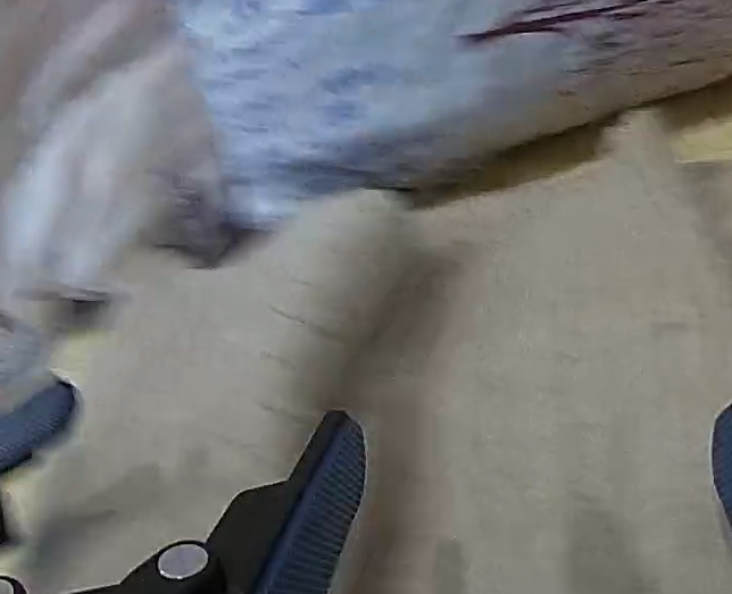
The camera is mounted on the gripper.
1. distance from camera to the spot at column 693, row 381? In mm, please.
148 mm
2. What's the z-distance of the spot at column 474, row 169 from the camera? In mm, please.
276 mm
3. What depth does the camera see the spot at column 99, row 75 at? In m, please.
0.34 m
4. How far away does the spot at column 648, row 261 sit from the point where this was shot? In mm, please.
176 mm
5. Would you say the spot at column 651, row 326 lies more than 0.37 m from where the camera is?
No
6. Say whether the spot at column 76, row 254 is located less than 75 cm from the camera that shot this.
Yes
